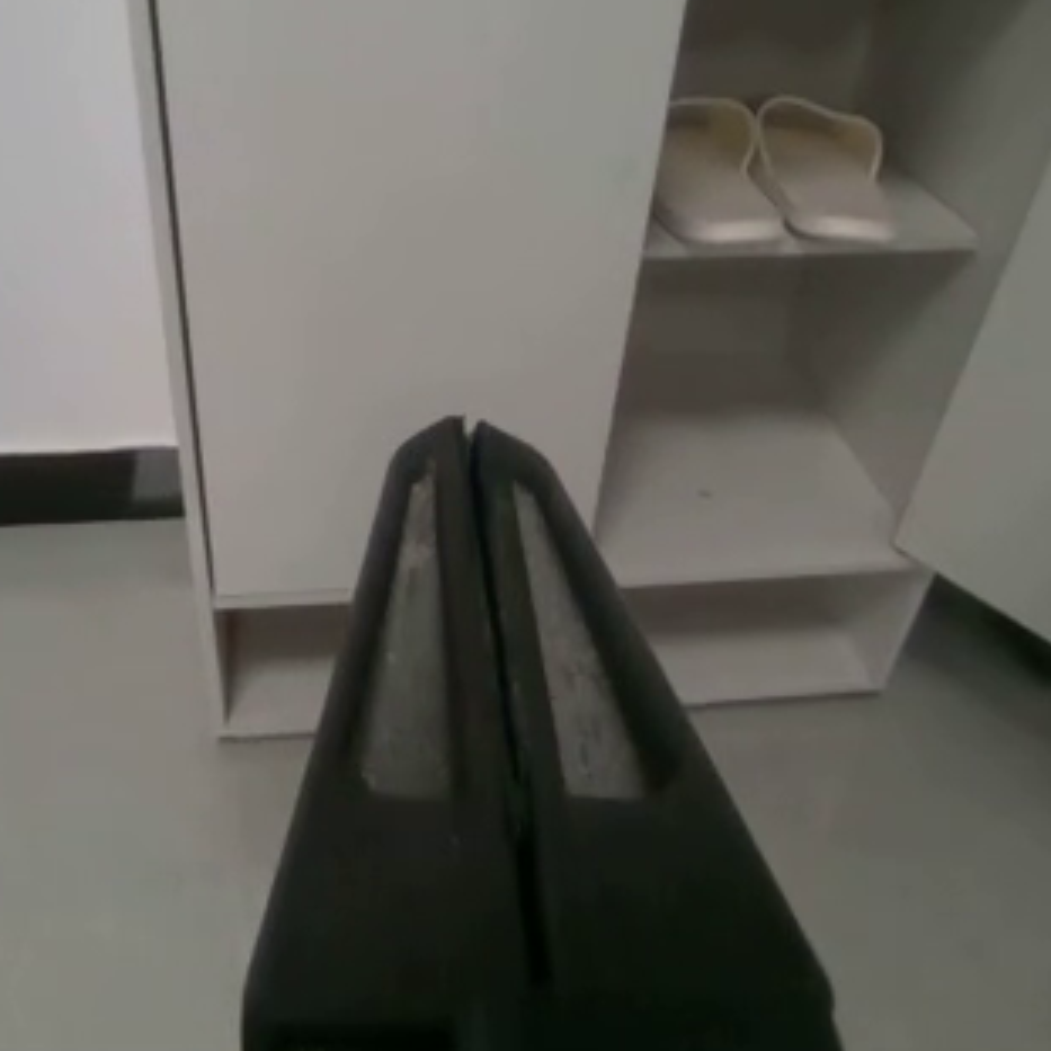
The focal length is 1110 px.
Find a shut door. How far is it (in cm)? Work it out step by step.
Position in the image: (417, 190)
Edge pixels: (180, 246), (640, 246)
Span in pixels = 640 - 180 = 460 px
True span ≈ 22.0 cm
Distance from the camera = focal length × true span / span in pixels = 1110 × 22.0 / 460 = 53.1 cm
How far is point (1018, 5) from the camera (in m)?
0.598
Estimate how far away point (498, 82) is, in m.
0.479
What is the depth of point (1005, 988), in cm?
65.9
